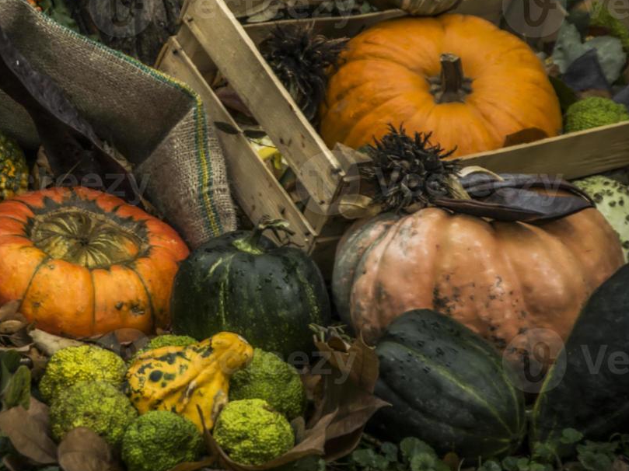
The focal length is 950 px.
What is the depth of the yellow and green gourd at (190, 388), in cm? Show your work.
Edge pixels: (132, 360), (251, 359)
Real span ≈ 33.2 cm
Span in pixels = √((251 - 132)² + (360 - 359)²) = 119 px
Depth = focal length × real span / span in pixels = 950 × 33.2 / 119 = 265.0 cm
